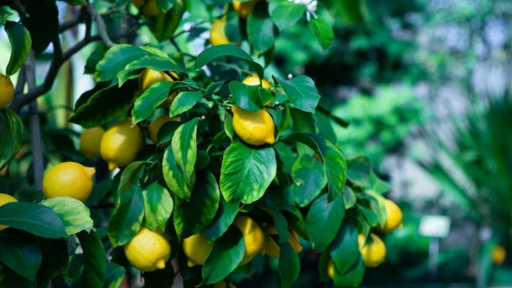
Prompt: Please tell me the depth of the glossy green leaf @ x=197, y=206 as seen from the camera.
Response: 4.6 feet

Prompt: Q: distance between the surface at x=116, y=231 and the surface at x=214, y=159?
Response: 0.6 feet

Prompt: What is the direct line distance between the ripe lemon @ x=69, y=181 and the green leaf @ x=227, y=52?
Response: 1.1 feet

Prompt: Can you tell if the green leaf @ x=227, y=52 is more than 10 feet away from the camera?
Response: no

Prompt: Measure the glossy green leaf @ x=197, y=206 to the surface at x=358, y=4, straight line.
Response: 2.1 feet

